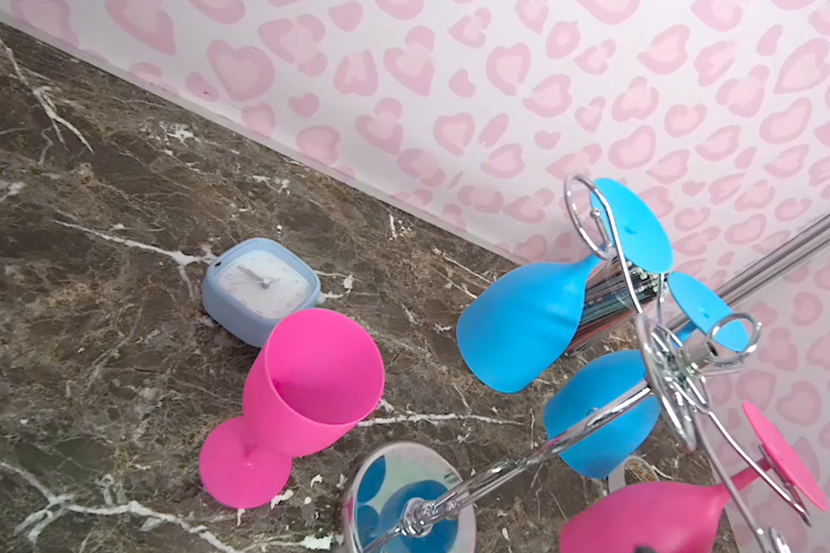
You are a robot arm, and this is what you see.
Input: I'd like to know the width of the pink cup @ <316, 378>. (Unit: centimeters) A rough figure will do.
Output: I'd estimate 7 cm.
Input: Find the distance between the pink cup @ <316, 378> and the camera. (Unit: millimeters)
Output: 387 mm from the camera.
